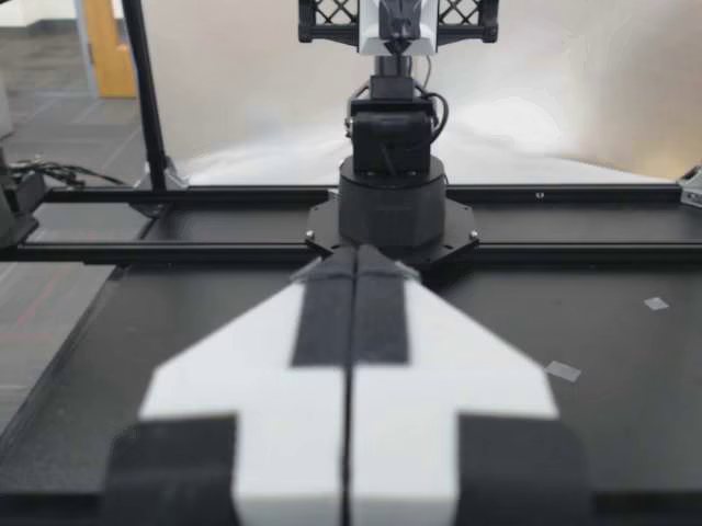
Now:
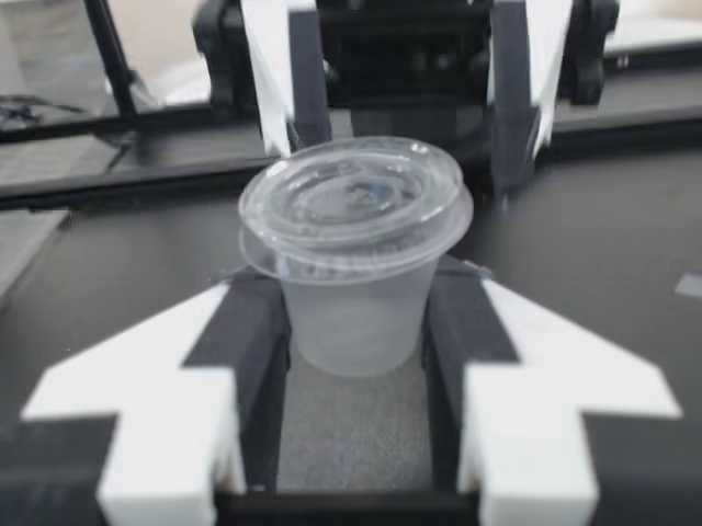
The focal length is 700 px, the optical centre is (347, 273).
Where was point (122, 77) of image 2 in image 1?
[159, 162]
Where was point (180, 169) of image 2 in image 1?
[207, 245]
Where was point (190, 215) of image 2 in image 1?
[214, 281]
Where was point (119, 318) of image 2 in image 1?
[169, 355]
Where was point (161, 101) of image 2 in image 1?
[187, 183]
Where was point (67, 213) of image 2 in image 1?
[114, 270]
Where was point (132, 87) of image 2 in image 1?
[166, 170]
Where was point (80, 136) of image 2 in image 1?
[117, 203]
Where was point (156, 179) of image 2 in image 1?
[188, 250]
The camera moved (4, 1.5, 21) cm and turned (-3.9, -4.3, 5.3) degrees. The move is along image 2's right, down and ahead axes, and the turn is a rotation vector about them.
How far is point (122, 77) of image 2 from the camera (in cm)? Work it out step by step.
Same point in image 1: (159, 162)
Lens distortion: small
Corrected for the turn = (159, 162) rotated by (3.9, 4.3, -5.3) degrees = (201, 130)
Disparity in x = 201 - 122 = 79 px
Pixels from centre = 201 - 347 = -146 px
Depth = (focal length × move right - pixels from centre × move ahead) / disparity = (700 × 4 - (-146) × 21) / 79 = (2800 - (-3066)) / 79 = 5866 / 79 = 74.3 cm
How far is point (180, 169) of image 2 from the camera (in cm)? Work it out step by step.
Same point in image 1: (207, 245)
Lens distortion: small
Corrected for the turn = (207, 245) rotated by (3.9, 4.3, -5.3) degrees = (256, 208)
Disparity in x = 256 - 180 = 76 px
Pixels from centre = 256 - 347 = -91 px
Depth = (focal length × move right - pixels from centre × move ahead) / disparity = (700 × 4 - (-91) × 21) / 76 = (2800 - (-1911)) / 76 = 4711 / 76 = 62.0 cm
